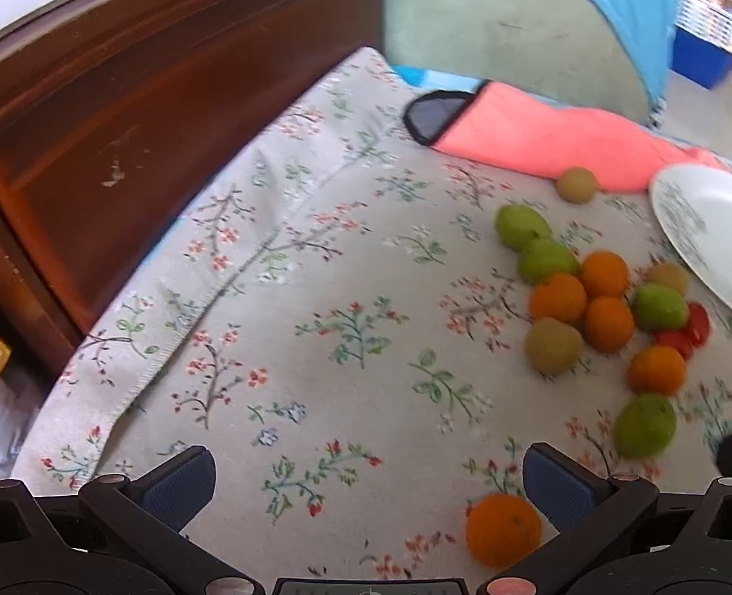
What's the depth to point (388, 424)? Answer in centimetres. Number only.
22.0
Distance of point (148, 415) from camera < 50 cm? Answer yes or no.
yes
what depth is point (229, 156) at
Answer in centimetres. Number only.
32.2
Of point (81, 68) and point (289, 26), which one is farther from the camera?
point (289, 26)
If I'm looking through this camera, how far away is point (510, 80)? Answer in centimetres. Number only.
48.3
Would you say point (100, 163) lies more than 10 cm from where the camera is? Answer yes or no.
yes
